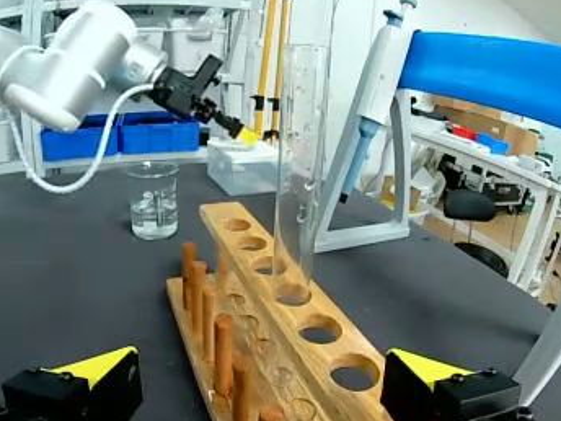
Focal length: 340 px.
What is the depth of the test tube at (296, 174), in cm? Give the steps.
Physical size ≈ 1.9 cm
Edges: (280, 173), (322, 176)
Apparent size = √((322 − 280)² + (176 − 173)²) = 42 px
Distance = focal length × physical size ÷ apparent size = 340 × 1.9 ÷ 42 = 15.4 cm
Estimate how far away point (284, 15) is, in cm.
177.9
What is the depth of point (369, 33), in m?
2.456
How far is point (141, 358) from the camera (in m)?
0.235
